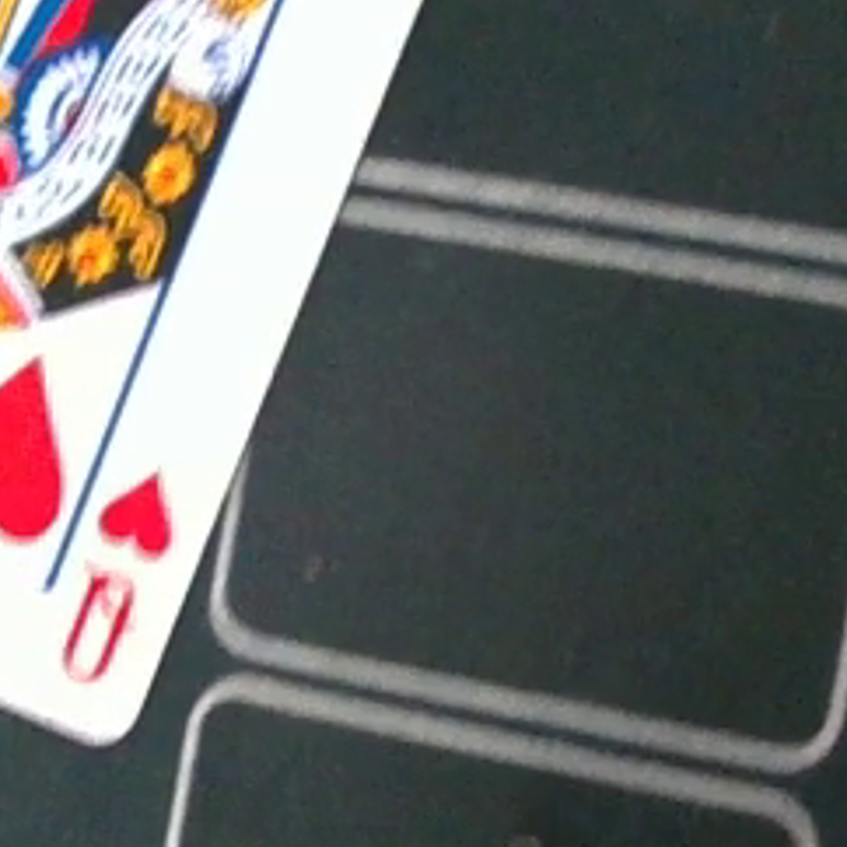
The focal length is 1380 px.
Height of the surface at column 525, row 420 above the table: 0.0 cm
